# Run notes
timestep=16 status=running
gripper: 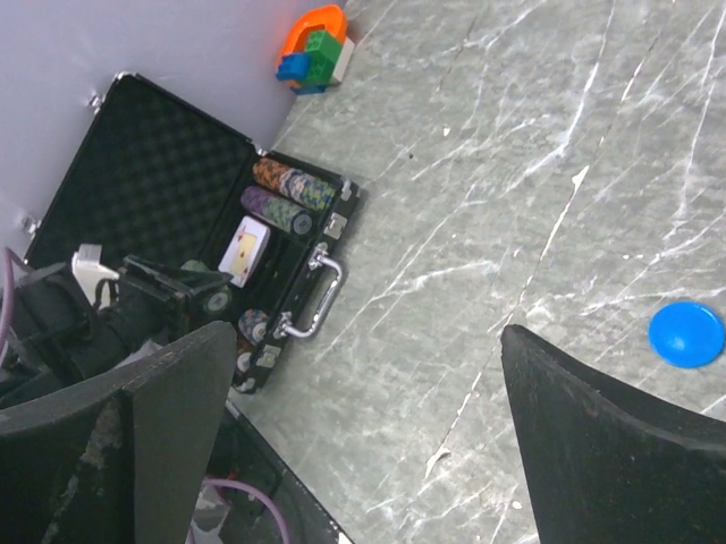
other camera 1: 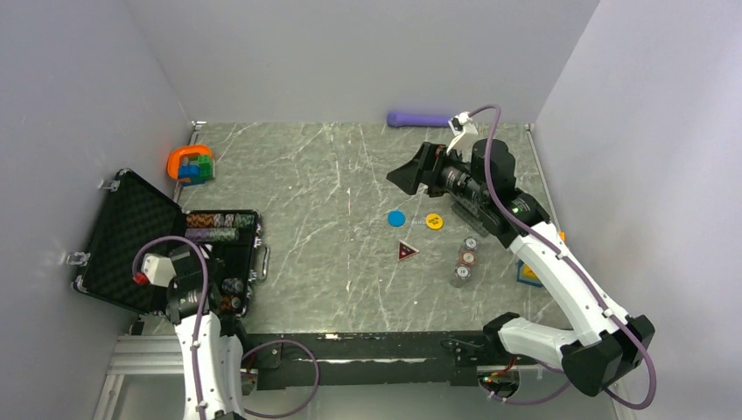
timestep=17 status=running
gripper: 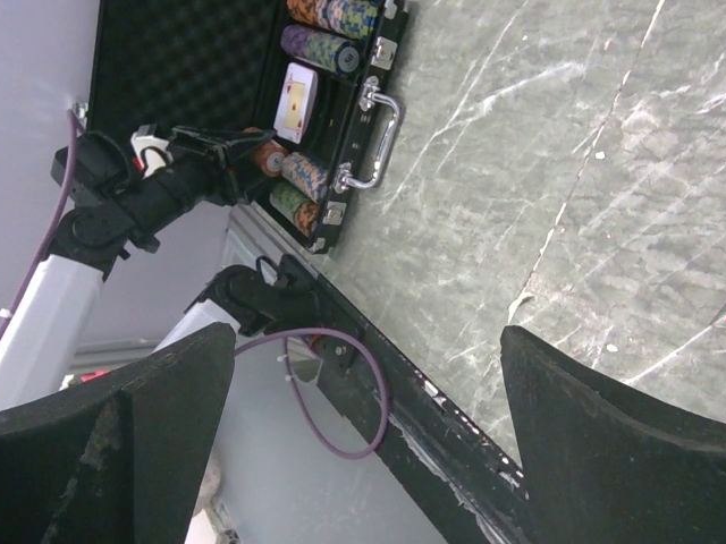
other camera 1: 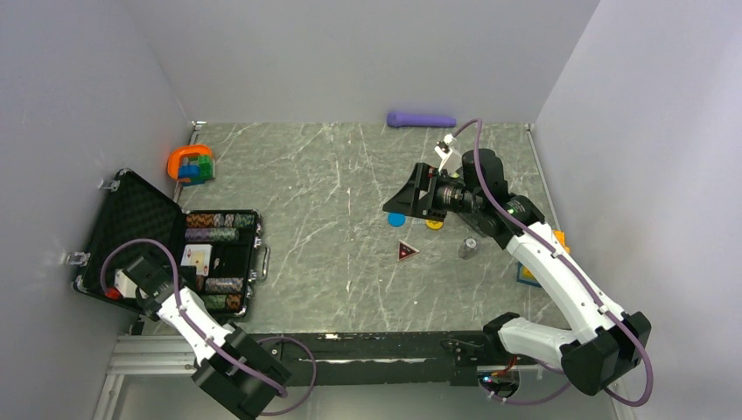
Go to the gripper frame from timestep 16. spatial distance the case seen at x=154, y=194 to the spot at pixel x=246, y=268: 0.168 meters
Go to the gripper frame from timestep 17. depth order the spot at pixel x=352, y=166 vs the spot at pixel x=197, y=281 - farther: the spot at pixel x=197, y=281
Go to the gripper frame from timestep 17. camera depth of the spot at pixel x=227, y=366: 0.146 meters
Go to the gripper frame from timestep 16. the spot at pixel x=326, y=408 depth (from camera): 0.565 meters
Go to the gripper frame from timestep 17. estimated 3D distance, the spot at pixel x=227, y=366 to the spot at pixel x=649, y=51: 0.352 meters
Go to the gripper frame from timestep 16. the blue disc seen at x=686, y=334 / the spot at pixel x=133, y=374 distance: 0.388 meters
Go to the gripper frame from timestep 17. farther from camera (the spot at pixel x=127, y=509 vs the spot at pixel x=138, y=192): the spot at pixel x=138, y=192
